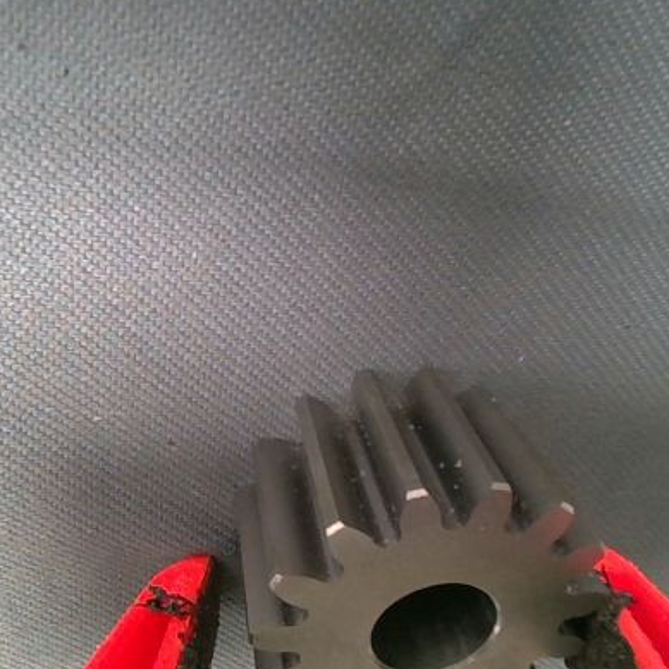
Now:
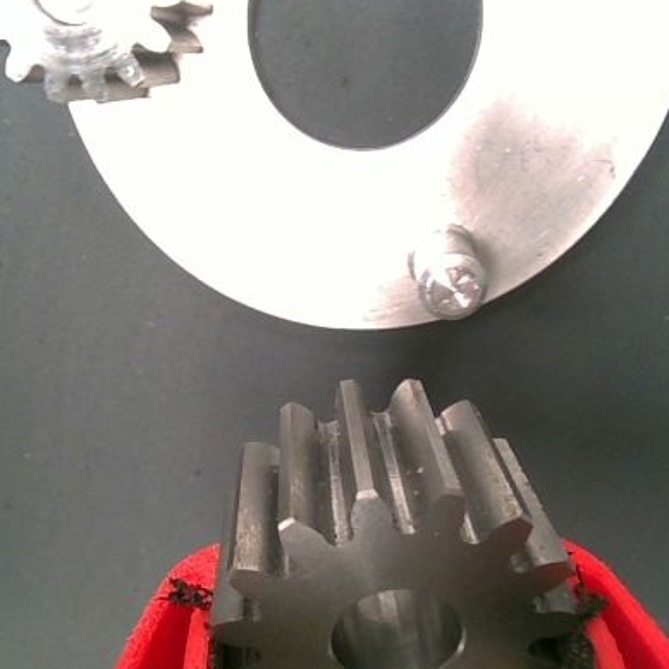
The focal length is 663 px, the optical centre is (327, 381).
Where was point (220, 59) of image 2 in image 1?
out of view
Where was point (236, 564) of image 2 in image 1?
on the gripper
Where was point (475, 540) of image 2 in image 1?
on the gripper
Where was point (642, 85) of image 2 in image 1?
out of view
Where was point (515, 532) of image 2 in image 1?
on the gripper
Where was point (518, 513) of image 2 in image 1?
on the gripper
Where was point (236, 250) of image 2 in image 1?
out of view
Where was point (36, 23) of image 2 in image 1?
out of view
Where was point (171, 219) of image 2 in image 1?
out of view
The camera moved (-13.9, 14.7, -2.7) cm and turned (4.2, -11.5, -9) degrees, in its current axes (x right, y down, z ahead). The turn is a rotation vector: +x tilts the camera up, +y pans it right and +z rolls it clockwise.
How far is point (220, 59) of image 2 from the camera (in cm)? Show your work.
In image 1: out of view, so can't triangulate
Depth ≈ 14.4 cm
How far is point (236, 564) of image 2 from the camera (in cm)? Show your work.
In image 1: it moves with the camera, so can't triangulate
Depth ≈ 7.0 cm
